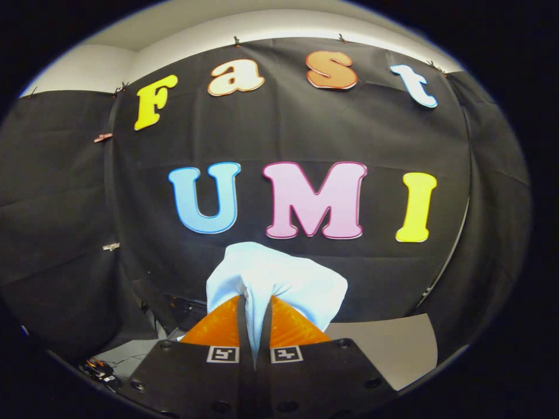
distance from camera to the spot at pixel column 202, row 140 in centimetres?
Answer:
68.3 centimetres
Determine whether the spot at pixel column 112, row 128 or the spot at pixel column 189, row 86 is closer to the camera.
Answer:
The spot at pixel column 189, row 86
The spot at pixel column 202, row 140 and the spot at pixel column 112, row 128: distance in centimetres?
Answer:
76.6 centimetres
Tell which is farther away: the spot at pixel column 126, row 202 or the spot at pixel column 376, row 195.
Answer:
The spot at pixel column 126, row 202
How far is the spot at pixel column 347, row 233 from me, looking through this camera in centimetres?
Answer:
67.2 centimetres
What is the direct line distance between the spot at pixel column 126, row 202 and the spot at pixel column 376, row 195 in centimetres?
Answer:
119.8 centimetres
In this photo, does the spot at pixel column 292, row 213 lie less than 40 centimetres from the point the shot was taken from?
Answer:
No
